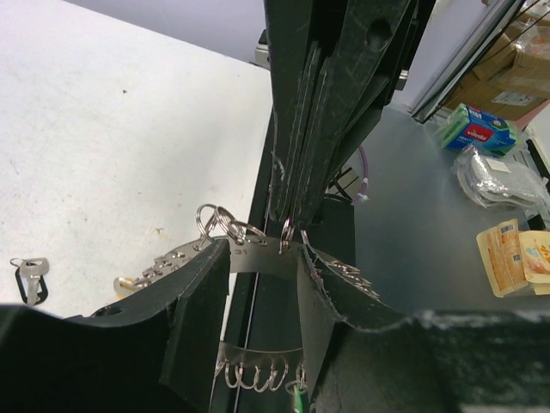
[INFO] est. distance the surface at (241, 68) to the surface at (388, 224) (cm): 40.8
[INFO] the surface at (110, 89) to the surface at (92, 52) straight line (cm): 9.8
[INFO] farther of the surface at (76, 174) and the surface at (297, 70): surface at (76, 174)
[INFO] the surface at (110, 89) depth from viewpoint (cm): 53.0
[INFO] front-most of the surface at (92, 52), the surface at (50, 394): surface at (50, 394)
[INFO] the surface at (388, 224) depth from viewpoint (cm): 54.0
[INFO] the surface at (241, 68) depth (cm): 66.3
